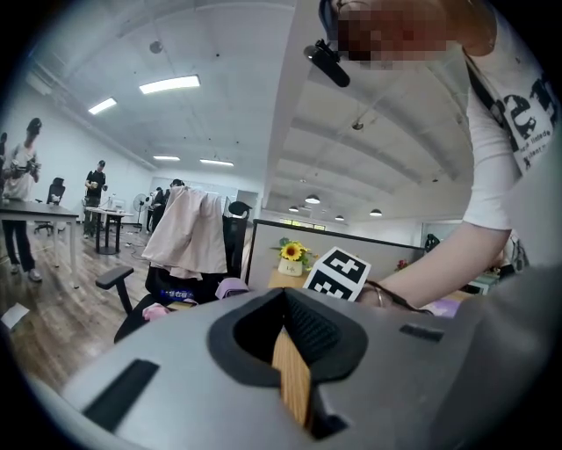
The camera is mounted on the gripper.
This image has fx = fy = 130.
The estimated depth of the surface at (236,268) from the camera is 32.5 in.
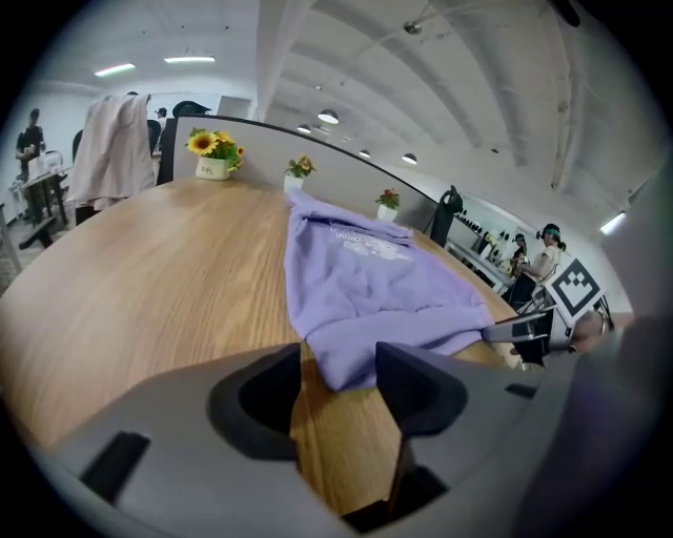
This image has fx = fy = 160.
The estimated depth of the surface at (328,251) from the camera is 9.3 in.
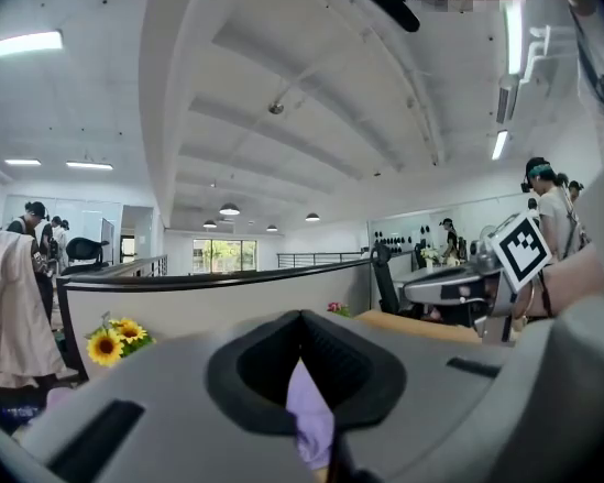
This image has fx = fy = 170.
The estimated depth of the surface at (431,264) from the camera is 66.8 in.
